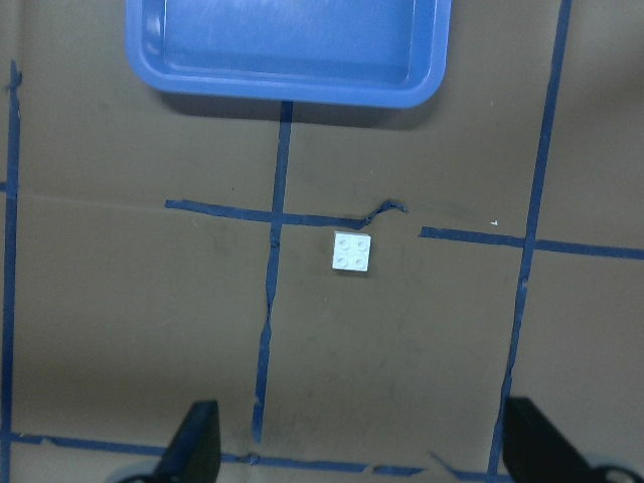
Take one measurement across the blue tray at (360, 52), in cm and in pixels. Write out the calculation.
Actual size ≈ 26.3 cm
Edge pixels: (128, 53), (446, 53)
Apparent size = 446 - 128 = 318 px
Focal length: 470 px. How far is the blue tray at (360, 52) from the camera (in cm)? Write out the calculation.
Distance from the camera = focal length * actual size / apparent size = 470 * 26.3 / 318 = 38.9 cm
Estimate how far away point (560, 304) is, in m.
0.446
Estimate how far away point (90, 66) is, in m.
0.410
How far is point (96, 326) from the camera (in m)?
0.434
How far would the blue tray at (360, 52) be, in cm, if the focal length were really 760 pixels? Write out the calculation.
Distance from the camera = focal length * actual size / apparent size = 760 * 26.3 / 318 = 62.9 cm
